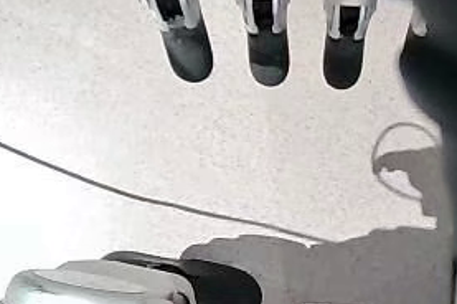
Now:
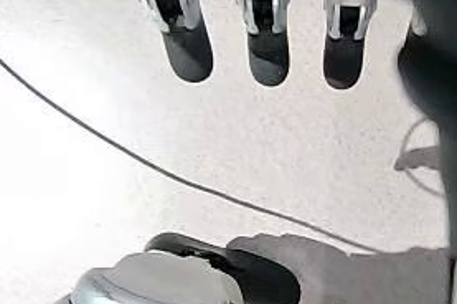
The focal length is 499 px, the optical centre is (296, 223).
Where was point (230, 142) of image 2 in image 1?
[166, 153]
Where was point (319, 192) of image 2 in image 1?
[264, 189]
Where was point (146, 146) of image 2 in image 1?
[79, 169]
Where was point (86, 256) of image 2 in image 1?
hidden
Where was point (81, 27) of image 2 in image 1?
out of view
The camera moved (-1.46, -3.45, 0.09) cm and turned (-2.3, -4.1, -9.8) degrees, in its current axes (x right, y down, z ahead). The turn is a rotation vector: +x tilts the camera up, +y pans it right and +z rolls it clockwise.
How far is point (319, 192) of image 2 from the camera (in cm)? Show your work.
In image 1: (264, 189)
Lens distortion: small
Without the rotation = (264, 189) rotated by (2.3, 4.1, 9.8) degrees = (308, 167)
Disparity in y = 167 - 192 = -25 px
Pixels from centre = 167 - 223 = -56 px
Depth = (focal length · move down - pixels from centre · move ahead) / disparity = (499 · (-3.45) - (-56) · 0.09) / (-25) = (-1721.55 - (-5.04)) / (-25) = -1716.51 / (-25) = 68.7 cm
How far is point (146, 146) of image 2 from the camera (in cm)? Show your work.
In image 1: (79, 169)
Lens distortion: small
Without the rotation = (79, 169) rotated by (2.3, 4.1, 9.8) degrees = (132, 118)
Disparity in y = 118 - 146 = -28 px
Pixels from centre = 118 - 223 = -105 px
Depth = (focal length · move down - pixels from centre · move ahead) / disparity = (499 · (-3.45) - (-105) · 0.09) / (-28) = (-1721.55 - (-9.45)) / (-28) = -1712.1 / (-28) = 61.1 cm
